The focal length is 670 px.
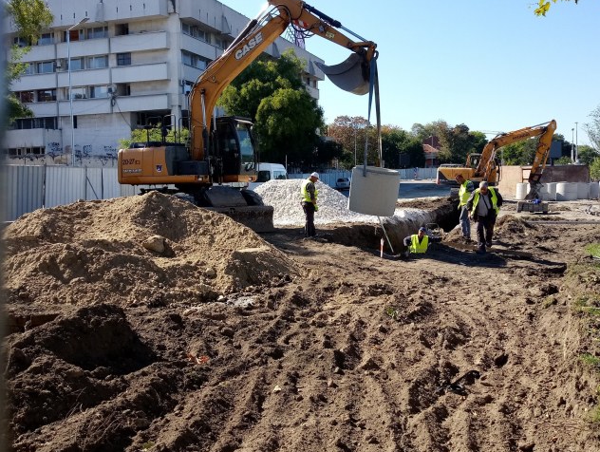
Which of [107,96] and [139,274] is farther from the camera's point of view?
[107,96]

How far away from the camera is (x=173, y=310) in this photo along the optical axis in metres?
8.58

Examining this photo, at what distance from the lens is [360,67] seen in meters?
11.9

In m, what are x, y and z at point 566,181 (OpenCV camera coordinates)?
(15.31, -2.54, 37.93)

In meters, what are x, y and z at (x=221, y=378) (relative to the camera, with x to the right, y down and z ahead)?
(-0.70, 1.36, 6.02)

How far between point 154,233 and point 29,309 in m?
4.39

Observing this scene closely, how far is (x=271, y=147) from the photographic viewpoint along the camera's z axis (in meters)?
47.1

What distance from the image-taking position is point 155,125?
1618 centimetres

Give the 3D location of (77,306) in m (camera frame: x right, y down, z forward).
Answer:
(-2.79, 1.01, 8.49)

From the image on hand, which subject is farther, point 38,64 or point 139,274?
point 38,64

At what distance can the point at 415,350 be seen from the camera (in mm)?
6987

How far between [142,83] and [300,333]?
43949mm

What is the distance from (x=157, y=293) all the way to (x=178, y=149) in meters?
7.88

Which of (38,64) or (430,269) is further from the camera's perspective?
(38,64)

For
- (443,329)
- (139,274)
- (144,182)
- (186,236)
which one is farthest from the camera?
(144,182)

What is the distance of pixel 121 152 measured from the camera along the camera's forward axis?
1663 cm

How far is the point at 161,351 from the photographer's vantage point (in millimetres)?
6714

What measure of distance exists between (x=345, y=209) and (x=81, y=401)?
56.2 feet

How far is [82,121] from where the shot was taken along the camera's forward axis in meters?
50.0

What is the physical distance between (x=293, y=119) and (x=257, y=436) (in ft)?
138

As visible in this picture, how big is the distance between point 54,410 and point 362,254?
10.4 metres

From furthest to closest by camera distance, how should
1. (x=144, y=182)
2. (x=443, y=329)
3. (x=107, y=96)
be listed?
(x=107, y=96), (x=144, y=182), (x=443, y=329)

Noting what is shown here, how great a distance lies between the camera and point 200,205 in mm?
16022
